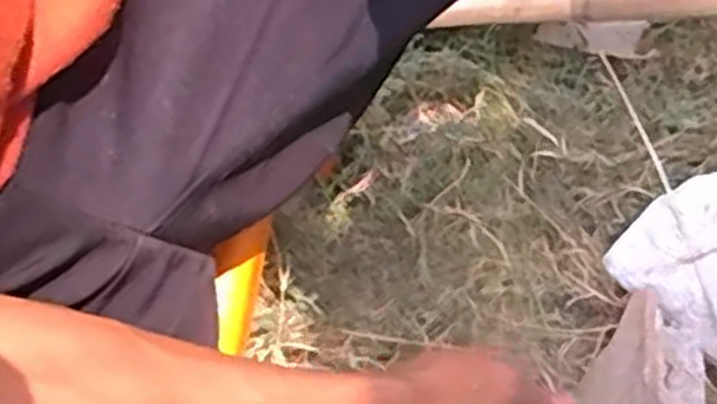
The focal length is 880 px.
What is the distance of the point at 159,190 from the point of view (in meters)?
0.38

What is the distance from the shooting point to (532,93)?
733mm

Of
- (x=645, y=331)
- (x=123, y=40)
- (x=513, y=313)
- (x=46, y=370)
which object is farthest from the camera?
(x=513, y=313)

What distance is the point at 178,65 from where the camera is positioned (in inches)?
14.46

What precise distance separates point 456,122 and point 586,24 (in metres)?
0.13

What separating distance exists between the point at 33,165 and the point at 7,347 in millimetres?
68

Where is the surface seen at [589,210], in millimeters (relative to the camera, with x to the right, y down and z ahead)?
(185, 7, 685)

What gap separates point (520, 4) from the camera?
70.2 cm

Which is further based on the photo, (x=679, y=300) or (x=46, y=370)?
(x=679, y=300)

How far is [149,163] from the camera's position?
372 mm

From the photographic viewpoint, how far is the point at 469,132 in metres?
0.71

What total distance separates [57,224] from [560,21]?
46.4 cm

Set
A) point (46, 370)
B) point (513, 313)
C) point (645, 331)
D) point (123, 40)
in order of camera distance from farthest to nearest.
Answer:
point (513, 313)
point (645, 331)
point (123, 40)
point (46, 370)

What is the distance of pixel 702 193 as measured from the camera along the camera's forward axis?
1.931 ft

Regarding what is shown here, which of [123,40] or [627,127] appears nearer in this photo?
[123,40]

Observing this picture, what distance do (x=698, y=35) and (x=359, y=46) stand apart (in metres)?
0.45

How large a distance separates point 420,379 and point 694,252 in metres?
0.26

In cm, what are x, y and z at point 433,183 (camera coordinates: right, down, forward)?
(6.1, -1.4, 69.3)

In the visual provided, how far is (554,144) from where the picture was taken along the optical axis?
676 mm

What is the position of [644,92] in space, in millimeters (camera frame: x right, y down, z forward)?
(240, -92, 717)

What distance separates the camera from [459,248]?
0.68m

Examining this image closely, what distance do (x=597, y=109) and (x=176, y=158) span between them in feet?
1.42
